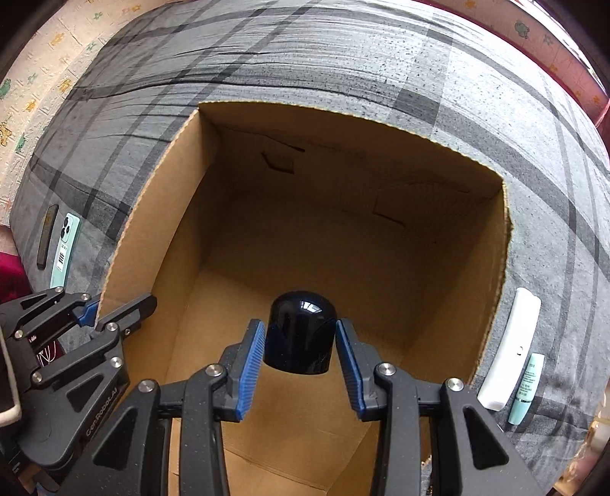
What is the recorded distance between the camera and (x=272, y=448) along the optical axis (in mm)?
180

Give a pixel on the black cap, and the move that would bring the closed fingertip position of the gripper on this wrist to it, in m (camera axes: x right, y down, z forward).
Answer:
(300, 336), offset (-0.001, -0.002, -0.017)

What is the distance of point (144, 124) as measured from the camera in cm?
28.1

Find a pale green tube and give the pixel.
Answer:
[527, 388]

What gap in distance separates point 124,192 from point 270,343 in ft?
1.021

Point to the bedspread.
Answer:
(343, 57)

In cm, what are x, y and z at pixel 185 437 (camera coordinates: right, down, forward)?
(-3.0, 4.5, 4.4)

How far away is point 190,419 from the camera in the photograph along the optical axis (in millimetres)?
51

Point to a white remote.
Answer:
(511, 350)

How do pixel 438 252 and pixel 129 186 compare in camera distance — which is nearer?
pixel 438 252

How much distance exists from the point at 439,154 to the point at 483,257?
6.2cm

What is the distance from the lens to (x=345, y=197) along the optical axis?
7.46 inches

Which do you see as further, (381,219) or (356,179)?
(381,219)

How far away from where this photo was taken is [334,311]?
122 millimetres

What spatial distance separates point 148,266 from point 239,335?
103mm

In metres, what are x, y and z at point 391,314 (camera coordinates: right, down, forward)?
(0.078, 0.043, 0.191)

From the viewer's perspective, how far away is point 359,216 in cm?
20.7

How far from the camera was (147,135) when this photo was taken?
0.273m

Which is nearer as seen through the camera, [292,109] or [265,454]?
[292,109]

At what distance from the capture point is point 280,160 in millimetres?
173

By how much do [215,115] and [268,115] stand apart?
1.74 inches
